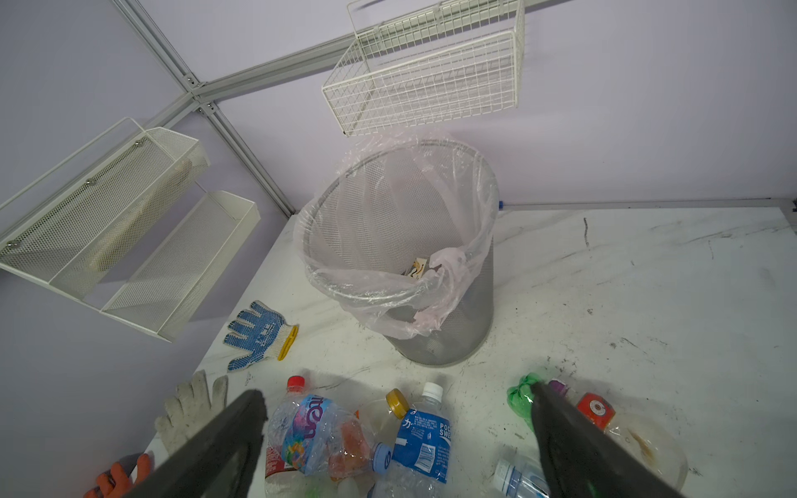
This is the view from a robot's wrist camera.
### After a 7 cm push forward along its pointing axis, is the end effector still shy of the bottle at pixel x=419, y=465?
yes

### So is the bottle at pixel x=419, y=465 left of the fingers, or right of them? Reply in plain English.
In this image, the bottle at pixel x=419, y=465 sits on the gripper's right.

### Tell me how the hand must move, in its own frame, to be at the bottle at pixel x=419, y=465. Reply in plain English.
Measured from the fingertips in the gripper's own frame, the bottle at pixel x=419, y=465 lies 3.7 cm right, 33.9 cm down and 14.9 cm forward.

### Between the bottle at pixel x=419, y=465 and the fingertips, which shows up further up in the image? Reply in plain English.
In the image, the fingertips appear further up.

